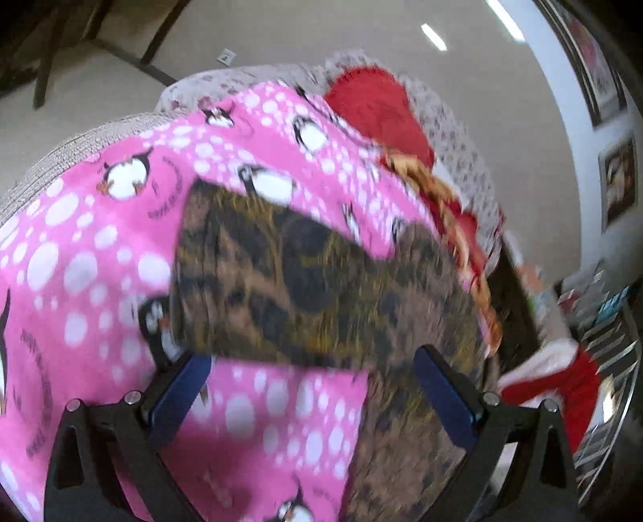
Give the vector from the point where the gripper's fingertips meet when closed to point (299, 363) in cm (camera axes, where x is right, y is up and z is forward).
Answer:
(-0.7, -2.1, 1.7)

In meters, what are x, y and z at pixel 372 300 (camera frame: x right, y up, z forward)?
(0.058, -0.024, 0.227)

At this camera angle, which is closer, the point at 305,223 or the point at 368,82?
the point at 305,223

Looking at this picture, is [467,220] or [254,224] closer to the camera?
[254,224]

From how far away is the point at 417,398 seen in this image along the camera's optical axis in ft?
0.823

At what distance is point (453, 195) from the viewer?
0.457 metres

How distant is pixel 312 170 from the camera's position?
25.4cm

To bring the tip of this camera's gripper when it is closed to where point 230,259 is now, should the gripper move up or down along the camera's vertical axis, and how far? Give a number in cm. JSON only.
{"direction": "up", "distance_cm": 4.3}

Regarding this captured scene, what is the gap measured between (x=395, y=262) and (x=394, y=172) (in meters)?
0.198

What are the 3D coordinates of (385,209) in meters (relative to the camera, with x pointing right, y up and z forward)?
(0.103, 0.091, 0.321)

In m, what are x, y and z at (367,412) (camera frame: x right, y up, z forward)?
(0.048, -0.118, 0.182)

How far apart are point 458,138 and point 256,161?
1006 millimetres

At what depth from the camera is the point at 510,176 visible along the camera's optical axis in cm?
94.7

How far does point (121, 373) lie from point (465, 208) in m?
1.224

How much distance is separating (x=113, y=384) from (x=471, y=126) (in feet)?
4.235

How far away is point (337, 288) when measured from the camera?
0.633 ft

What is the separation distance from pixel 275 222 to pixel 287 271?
0.034m

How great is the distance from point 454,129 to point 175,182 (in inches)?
42.30

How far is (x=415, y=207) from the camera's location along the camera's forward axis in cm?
39.3

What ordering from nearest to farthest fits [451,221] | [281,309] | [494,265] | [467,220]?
[281,309] → [451,221] → [467,220] → [494,265]

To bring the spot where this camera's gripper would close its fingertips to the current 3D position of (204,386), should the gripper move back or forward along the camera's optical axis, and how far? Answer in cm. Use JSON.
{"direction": "back", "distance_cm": 3.4}

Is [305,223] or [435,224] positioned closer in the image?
[305,223]

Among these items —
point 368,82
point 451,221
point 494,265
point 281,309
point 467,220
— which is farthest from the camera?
point 494,265

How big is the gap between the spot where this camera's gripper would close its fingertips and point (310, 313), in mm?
34

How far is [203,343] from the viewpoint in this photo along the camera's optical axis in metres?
0.103

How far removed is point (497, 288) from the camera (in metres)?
1.233

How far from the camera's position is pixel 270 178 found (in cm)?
19.1
